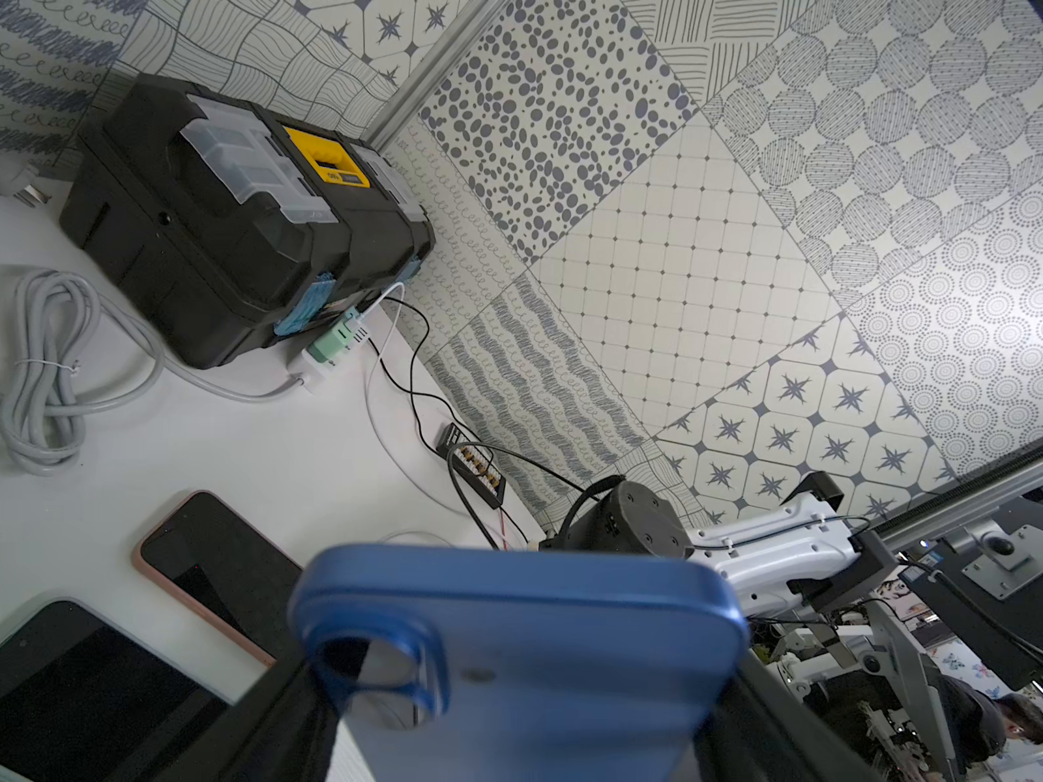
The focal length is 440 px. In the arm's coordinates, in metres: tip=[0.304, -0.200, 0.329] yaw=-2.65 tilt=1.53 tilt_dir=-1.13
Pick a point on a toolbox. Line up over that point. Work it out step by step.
Toolbox: pixel (236, 217)
Going straight down, the gripper lands: below the image
Error right in the image ≈ -0.170 m
Error up in the image ≈ 0.339 m
Image right, in the arm's axes = (cos(yaw), sin(yaw)) = (cos(-2.65), sin(-2.65)) = (-0.882, -0.472)
Image up, in the arm's axes = (-sin(yaw), cos(yaw)) = (0.472, -0.882)
Move = error right × image right + error up × image up = -0.170 × (-0.882, -0.472) + 0.339 × (0.472, -0.882) = (0.310, -0.219) m
Target = tip + move = (0.304, -0.200) + (0.310, -0.219) = (0.614, -0.419) m
Distance to move = √(0.310² + (-0.219)²) = 0.380 m
Already lined up (within 0.02 m)? 0.380 ≥ 0.02, so no
